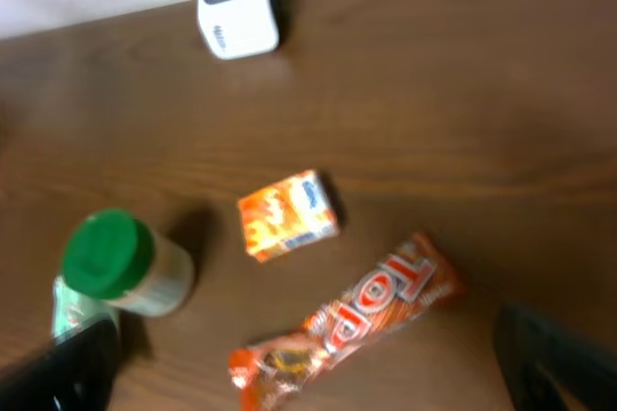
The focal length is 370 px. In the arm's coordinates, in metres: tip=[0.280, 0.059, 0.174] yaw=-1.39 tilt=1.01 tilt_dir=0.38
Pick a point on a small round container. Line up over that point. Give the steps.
Small round container: at (126, 267)
Spot straight below the gripper: (378, 396)
Gap right in the picture ≈ -0.152 m
Gap up in the picture ≈ 0.074 m
Picture right, in the arm's axes = (cos(yaw), sin(yaw)) = (cos(-1.39), sin(-1.39)) = (0.180, -0.984)
Picture up, in the arm's axes = (-sin(yaw), cos(yaw)) = (0.984, 0.180)
Move = gap right * picture right + gap up * picture up = -0.152 * (0.180, -0.984) + 0.074 * (0.984, 0.180) = (0.045, 0.163) m
Goal = tip + move = (0.280, 0.059) + (0.045, 0.163) = (0.325, 0.222) m
Distance to move = sqrt(0.045^2 + 0.163^2) = 0.169 m
Already lined up (within 0.02 m)? 0.169 >= 0.02, so no
